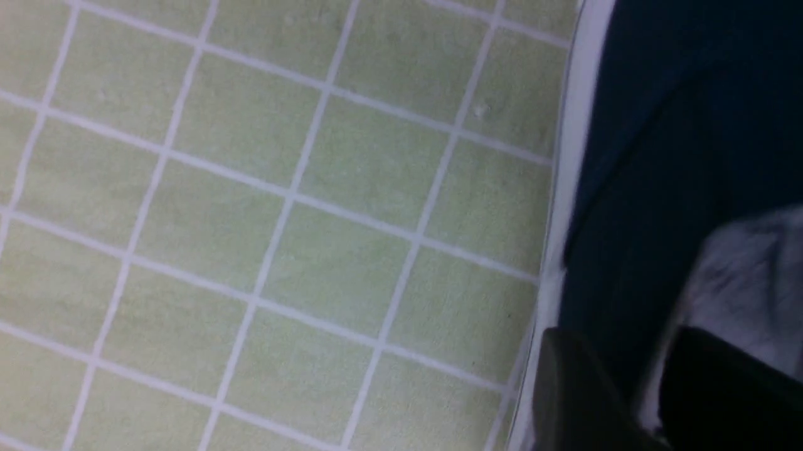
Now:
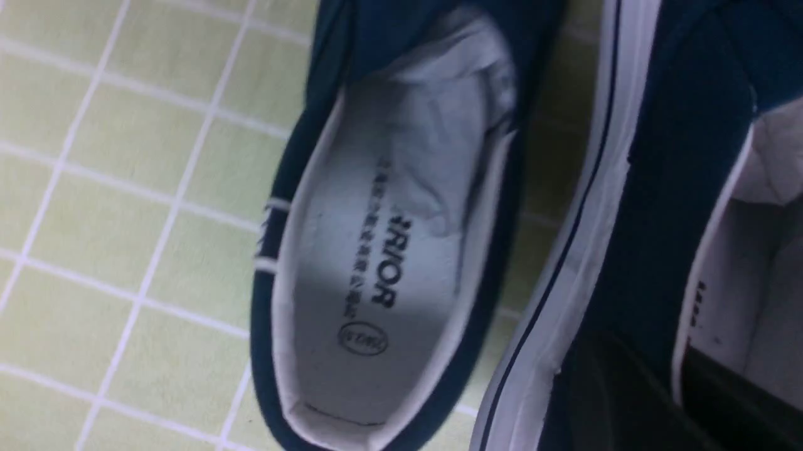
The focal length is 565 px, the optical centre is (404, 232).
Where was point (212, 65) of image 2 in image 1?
[414, 187]
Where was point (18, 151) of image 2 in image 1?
[209, 285]
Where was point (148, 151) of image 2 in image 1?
[347, 286]
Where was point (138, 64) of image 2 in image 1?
[332, 186]
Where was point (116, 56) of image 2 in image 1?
[308, 178]
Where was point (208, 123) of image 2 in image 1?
[411, 255]
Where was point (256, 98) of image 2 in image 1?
[463, 225]
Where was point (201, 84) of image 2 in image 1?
[402, 210]
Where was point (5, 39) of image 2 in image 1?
[185, 158]
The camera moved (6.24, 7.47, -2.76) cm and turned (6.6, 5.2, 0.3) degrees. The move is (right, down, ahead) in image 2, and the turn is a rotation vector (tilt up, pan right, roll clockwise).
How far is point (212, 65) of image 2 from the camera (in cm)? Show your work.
Same point in image 1: (414, 187)
Lens distortion: small
With the camera's turn undone = (414, 187) rotated by (-6.6, -5.2, -0.3) degrees = (363, 252)
Shift in y = 252 - 65 = 187 px
Pixels from centre = 252 - 232 = 20 px
Depth = (focal length * move down - pixels from centre * move ahead) / shift = (565 * 7.47 - 20 * (-2.76)) / 187 = (4220.55 - (-55.2)) / 187 = 4275.75 / 187 = 22.9 cm
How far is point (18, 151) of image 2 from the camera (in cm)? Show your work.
Same point in image 1: (209, 285)
Lens distortion: small
With the camera's turn undone = (209, 285) rotated by (-6.6, -5.2, -0.3) degrees = (146, 356)
Shift in y = 356 - 151 = 205 px
Pixels from centre = 356 - 232 = 124 px
Depth = (focal length * move down - pixels from centre * move ahead) / shift = (565 * 7.47 - 124 * (-2.76)) / 205 = (4220.55 - (-342.24)) / 205 = 4562.79 / 205 = 22.3 cm
